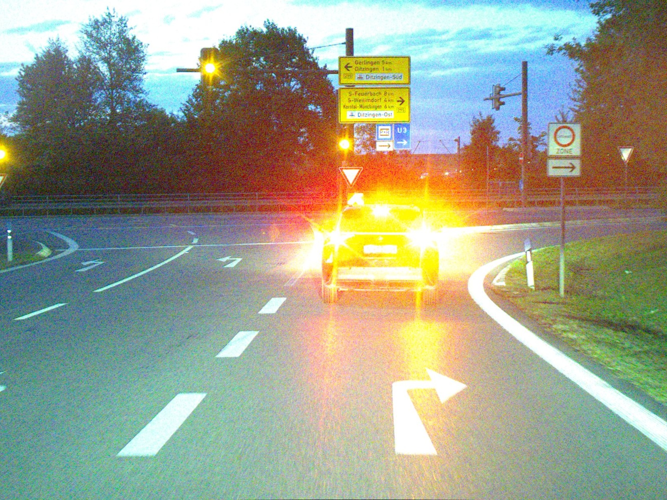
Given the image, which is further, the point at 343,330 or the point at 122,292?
the point at 122,292

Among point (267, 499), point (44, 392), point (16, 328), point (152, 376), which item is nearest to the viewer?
point (267, 499)

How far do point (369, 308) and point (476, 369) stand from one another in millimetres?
7869

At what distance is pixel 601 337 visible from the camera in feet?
60.3

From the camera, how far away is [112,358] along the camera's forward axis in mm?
15577

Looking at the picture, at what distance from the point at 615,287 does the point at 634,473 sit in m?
21.1

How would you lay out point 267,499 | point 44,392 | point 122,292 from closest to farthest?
point 267,499 < point 44,392 < point 122,292

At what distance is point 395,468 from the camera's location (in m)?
8.94

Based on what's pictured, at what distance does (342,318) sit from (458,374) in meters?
6.64

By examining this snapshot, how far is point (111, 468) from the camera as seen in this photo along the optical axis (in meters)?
8.89

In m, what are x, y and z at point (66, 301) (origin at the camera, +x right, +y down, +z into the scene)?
(-4.70, 0.89, 25.20)

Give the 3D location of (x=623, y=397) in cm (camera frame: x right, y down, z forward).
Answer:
(251, 127, 1235)

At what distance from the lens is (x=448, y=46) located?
49495mm

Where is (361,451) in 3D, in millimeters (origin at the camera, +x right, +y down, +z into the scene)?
(183, 1333, 9488)

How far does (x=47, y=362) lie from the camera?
15396 mm

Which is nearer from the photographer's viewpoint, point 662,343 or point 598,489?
point 598,489

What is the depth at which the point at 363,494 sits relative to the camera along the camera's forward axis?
26.6 feet

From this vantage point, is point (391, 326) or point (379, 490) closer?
point (379, 490)

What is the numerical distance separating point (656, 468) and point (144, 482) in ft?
10.5

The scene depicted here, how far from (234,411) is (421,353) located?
475 cm

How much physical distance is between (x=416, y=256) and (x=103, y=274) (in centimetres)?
1305

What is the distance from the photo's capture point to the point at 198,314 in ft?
70.6

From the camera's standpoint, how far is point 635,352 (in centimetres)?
1690
